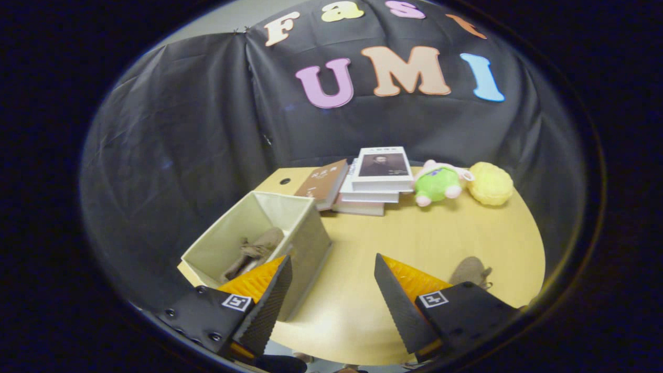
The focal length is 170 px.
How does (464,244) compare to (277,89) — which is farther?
(277,89)

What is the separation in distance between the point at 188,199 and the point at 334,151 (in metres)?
0.852

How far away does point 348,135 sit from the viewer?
2.865 feet

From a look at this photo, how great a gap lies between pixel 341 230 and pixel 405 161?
1.019 feet

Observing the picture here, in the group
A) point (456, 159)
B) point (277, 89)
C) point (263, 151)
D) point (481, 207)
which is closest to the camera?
point (481, 207)

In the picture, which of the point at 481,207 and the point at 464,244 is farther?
the point at 481,207

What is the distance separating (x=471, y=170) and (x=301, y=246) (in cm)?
58.4

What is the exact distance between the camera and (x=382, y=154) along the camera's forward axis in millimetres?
587

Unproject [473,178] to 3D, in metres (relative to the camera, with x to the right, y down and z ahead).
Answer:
(0.431, -0.033, 0.393)

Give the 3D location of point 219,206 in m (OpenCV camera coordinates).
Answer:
(-0.620, 0.123, 0.803)

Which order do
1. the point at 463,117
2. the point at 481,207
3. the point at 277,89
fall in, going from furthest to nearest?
1. the point at 277,89
2. the point at 463,117
3. the point at 481,207

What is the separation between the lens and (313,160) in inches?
41.49

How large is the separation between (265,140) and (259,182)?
0.322 m

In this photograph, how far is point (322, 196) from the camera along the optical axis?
48.0cm

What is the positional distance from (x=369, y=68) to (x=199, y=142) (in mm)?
918

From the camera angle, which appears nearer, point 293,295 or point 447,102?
point 293,295

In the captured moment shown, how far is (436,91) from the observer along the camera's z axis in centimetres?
54.2

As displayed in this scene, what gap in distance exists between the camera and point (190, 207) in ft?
2.075

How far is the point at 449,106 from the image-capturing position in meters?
0.554

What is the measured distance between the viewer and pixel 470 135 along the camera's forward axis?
0.572 m

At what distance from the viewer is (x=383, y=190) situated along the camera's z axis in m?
0.446

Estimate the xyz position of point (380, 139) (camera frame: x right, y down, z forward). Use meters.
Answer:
(0.245, -0.275, 0.814)

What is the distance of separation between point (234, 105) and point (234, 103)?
0.017 meters
